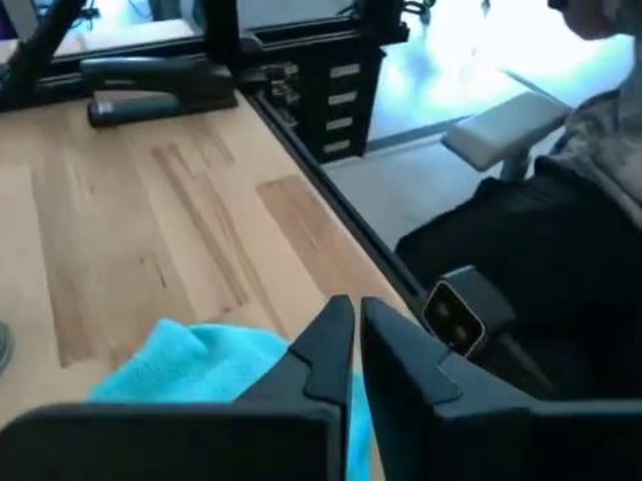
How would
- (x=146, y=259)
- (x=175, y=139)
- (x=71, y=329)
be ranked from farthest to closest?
(x=175, y=139)
(x=146, y=259)
(x=71, y=329)

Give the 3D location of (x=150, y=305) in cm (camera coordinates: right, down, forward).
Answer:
(-12.0, 4.6, 30.3)

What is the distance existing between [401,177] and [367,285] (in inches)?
59.98

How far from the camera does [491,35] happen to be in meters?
2.967

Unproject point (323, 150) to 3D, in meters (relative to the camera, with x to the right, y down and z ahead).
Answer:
(0.003, -0.142, 0.684)

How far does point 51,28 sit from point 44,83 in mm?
62

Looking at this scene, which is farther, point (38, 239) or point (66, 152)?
point (66, 152)

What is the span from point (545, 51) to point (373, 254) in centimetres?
301.9

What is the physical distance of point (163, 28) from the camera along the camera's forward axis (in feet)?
1.970

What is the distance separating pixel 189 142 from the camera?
17.16 inches

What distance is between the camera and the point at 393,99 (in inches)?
91.15

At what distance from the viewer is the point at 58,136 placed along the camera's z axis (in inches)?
16.90

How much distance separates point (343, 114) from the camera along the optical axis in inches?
25.81

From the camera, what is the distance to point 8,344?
270 millimetres

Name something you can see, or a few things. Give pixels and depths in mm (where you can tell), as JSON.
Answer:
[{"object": "cloth", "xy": [190, 372], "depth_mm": 236}, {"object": "person", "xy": [637, 159]}]

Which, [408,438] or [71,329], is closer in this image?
[408,438]

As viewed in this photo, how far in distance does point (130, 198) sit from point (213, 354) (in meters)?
0.191

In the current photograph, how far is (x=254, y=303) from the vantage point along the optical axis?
0.309m
